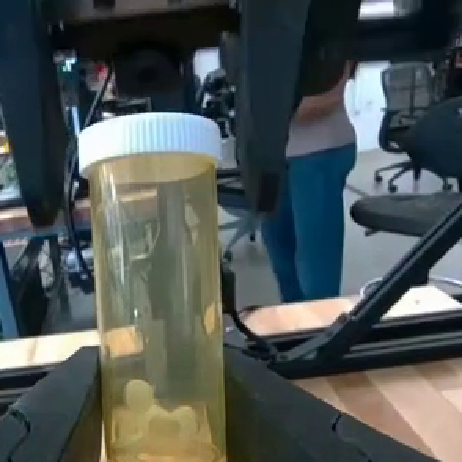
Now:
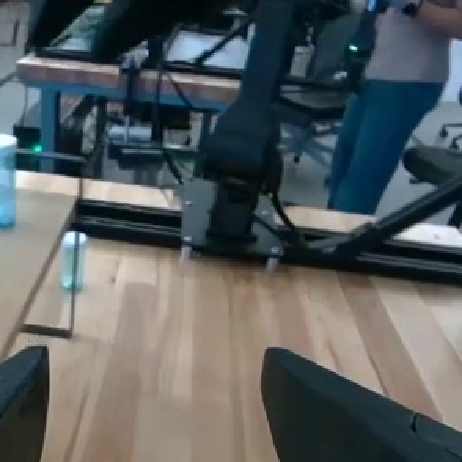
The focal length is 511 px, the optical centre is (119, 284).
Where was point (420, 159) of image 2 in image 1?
[366, 211]
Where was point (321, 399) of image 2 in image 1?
on the gripper
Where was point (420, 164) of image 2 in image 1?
[368, 216]
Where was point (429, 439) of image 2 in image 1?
on the gripper
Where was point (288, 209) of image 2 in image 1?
[251, 316]
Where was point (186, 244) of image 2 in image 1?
hidden
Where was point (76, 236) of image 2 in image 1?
hidden
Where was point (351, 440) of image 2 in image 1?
on the gripper
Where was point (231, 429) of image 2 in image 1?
out of view
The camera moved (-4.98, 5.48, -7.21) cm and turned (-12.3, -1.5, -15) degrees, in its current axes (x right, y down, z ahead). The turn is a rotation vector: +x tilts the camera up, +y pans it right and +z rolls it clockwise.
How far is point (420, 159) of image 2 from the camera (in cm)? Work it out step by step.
Same point in image 1: (366, 211)
Lens distortion: small
Corrected for the turn = (366, 211) rotated by (12.3, 1.5, 15) degrees = (419, 167)
Disparity in y = 167 - 159 = 8 px, too small to triangulate
Depth: about 192.0 cm
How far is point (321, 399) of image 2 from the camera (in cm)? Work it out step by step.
Same point in image 1: it moves with the camera, so can't triangulate
Depth: about 8.3 cm
